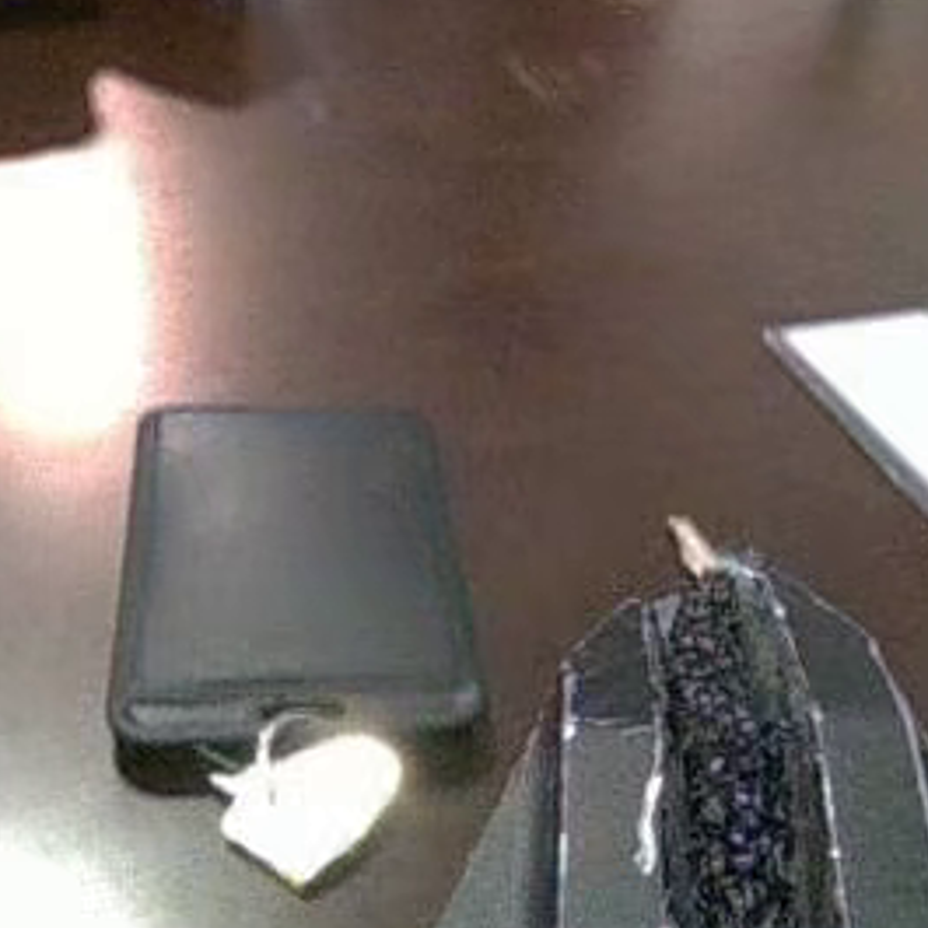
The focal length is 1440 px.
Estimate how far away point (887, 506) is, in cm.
34.1
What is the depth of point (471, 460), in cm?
33.2
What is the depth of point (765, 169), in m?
0.476
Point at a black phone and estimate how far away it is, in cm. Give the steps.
Pixel: (292, 569)
Endpoints: (121, 592), (458, 553)
Size in pixels = sqrt((458 - 121)**2 + (592 - 553)**2) = 339 px
Real size ~ 6.8 cm
Depth = focal length * real size / size in pixels = 1440 * 6.8 / 339 = 28.9 cm
